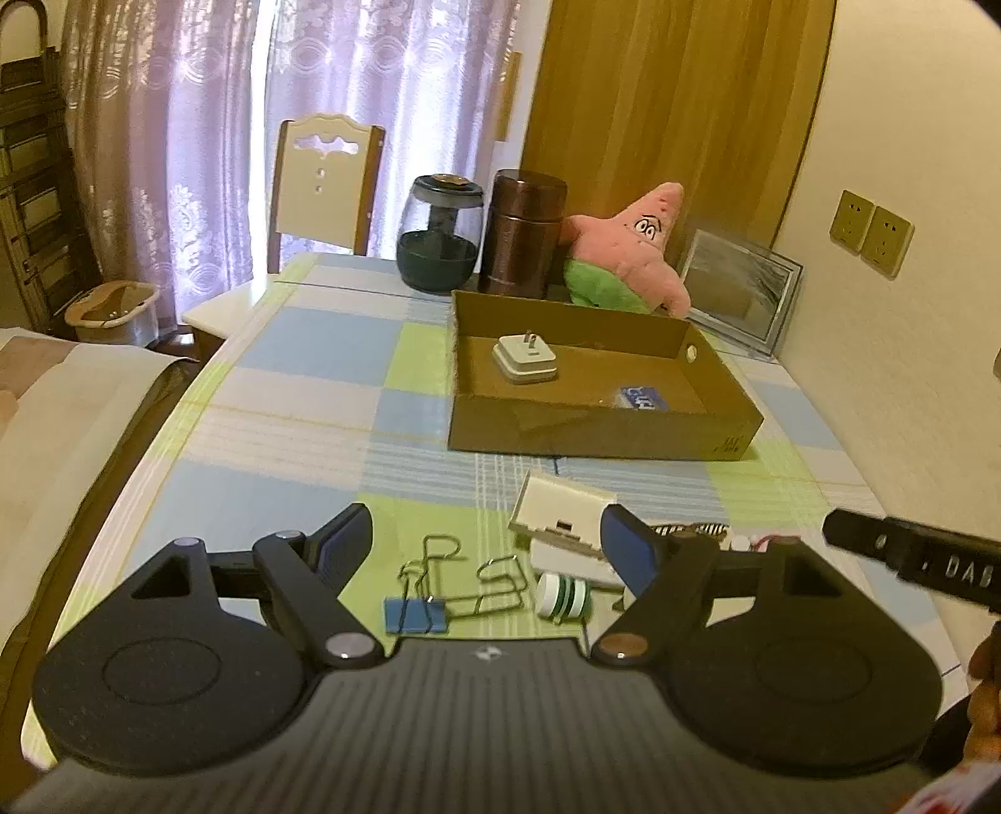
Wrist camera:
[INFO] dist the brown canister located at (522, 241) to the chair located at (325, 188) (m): 0.862
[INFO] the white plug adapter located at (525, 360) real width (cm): 6.8
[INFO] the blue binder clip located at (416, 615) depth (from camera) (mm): 282
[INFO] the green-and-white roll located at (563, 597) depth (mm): 296
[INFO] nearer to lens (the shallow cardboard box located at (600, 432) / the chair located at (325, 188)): shallow cardboard box
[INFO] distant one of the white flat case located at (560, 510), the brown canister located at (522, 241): brown canister
